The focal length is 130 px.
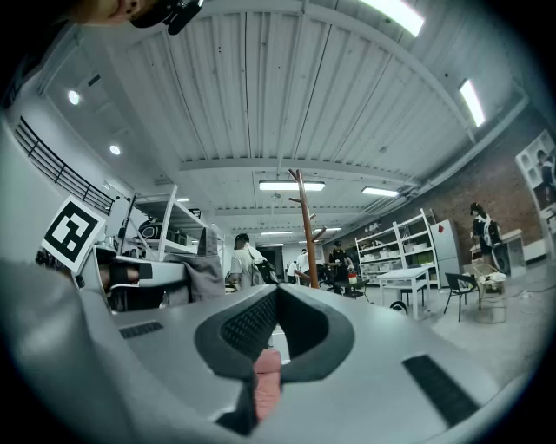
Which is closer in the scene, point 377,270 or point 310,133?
point 310,133

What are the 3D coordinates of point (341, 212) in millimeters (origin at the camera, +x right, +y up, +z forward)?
(1941, 287, 3801)

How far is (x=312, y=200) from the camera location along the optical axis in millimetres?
3354

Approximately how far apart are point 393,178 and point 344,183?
3.768 feet

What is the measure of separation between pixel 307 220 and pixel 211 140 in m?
1.786

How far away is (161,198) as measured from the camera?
1025 mm

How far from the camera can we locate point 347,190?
115.71 inches

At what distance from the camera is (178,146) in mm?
1441

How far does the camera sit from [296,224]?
4.581 meters

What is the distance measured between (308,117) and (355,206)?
3.377 metres

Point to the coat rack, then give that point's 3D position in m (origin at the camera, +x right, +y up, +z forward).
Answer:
(306,226), at (0.123, -0.021, 0.580)

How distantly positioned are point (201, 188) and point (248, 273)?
2100 mm

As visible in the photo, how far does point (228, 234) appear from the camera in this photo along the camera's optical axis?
435.3 cm

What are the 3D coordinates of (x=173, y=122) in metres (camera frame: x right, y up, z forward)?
(-1.304, 1.231, 1.105)

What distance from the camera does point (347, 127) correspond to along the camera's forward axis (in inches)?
56.04

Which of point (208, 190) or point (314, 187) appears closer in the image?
point (314, 187)

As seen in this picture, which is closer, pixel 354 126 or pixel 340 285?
pixel 354 126

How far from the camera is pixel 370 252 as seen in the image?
13.532 feet

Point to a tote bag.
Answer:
[204, 276]
